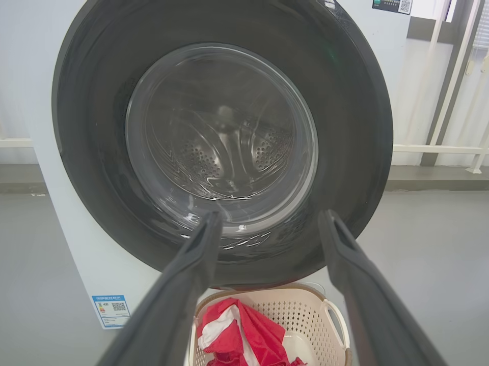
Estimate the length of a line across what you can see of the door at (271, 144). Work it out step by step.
True size ≈ 46.8 cm
Endpoints: (57, 144), (392, 144)
Size in pixels = 392 - 57 = 335 px
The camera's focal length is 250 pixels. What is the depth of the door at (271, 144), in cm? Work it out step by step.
Depth = focal length × true size / size in pixels = 250 × 46.8 / 335 = 34.9 cm
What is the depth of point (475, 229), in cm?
102.7
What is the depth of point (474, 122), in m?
1.440
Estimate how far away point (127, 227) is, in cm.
41.7
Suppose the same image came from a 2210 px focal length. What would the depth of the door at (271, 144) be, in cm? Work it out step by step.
Depth = focal length × true size / size in pixels = 2210 × 46.8 / 335 = 308.7 cm
